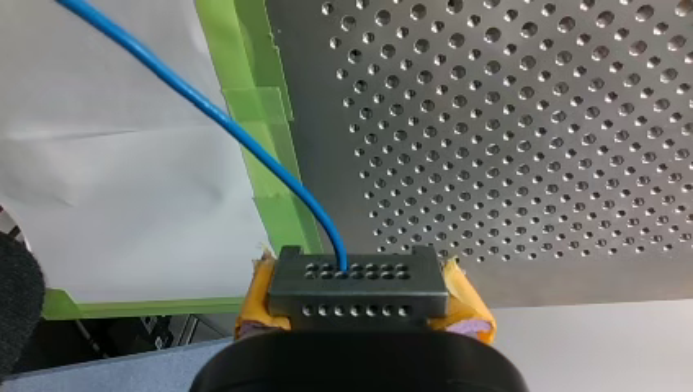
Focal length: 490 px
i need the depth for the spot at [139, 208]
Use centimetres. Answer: About 41.8 centimeters.
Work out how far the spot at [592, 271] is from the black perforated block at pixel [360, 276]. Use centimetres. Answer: About 35.3 centimeters.
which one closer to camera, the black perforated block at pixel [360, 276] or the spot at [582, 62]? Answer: The black perforated block at pixel [360, 276].
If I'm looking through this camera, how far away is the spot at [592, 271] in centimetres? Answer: About 40.8 centimeters.
